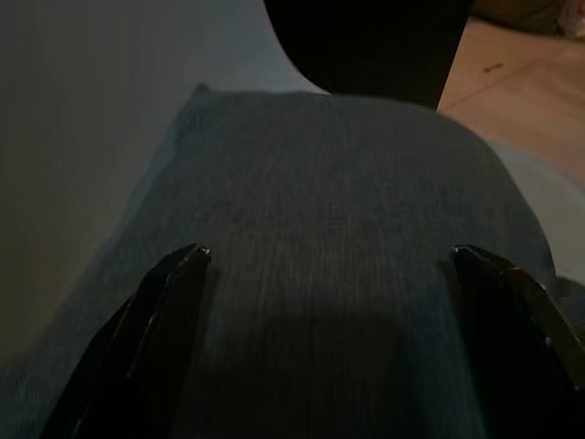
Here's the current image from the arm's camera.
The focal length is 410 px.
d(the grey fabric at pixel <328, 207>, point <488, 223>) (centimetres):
5.4
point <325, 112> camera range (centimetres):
20.0
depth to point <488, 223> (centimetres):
13.5
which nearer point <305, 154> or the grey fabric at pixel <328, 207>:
grey fabric at pixel <328, 207>
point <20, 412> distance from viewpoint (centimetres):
9.6
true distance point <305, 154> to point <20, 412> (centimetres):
12.5
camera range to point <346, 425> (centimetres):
8.9
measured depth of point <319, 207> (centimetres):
13.8
